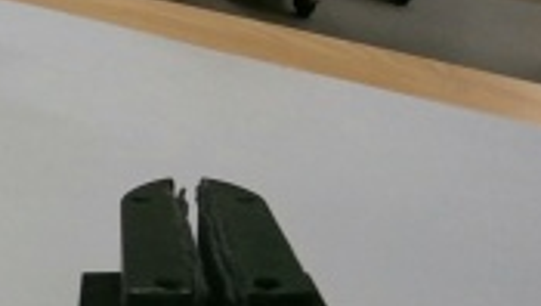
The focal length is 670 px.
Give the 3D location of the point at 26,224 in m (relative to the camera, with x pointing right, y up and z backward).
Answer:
(-0.097, -0.028, -0.254)

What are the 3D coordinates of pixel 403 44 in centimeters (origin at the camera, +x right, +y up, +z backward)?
(33.3, 28.0, -188.6)

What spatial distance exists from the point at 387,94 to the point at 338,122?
0.04m

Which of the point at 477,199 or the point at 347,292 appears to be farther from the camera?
the point at 477,199

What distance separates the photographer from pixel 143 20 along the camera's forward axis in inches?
18.32

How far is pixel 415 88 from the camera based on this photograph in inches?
17.40

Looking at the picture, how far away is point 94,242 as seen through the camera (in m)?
0.25

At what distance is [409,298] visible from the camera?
26.0 centimetres

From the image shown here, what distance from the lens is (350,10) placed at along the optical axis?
2026 millimetres

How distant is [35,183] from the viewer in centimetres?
27.5

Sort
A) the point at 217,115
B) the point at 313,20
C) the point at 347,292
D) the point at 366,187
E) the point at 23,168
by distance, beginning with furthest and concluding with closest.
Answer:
the point at 313,20 → the point at 217,115 → the point at 366,187 → the point at 23,168 → the point at 347,292

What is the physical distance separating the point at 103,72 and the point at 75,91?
0.082ft

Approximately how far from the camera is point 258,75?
38.2cm

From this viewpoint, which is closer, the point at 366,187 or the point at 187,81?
the point at 366,187

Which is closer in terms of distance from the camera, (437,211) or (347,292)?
(347,292)

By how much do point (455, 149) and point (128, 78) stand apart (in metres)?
0.17

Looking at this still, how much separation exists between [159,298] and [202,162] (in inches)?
9.27

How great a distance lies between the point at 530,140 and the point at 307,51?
6.03 inches

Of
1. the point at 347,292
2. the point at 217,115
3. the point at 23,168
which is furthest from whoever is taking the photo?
the point at 217,115

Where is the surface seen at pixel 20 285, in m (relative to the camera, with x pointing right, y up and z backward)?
(-0.089, -0.048, -0.227)

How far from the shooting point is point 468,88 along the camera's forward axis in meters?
0.45

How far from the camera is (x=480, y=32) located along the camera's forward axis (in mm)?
2022

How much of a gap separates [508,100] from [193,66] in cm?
19.6
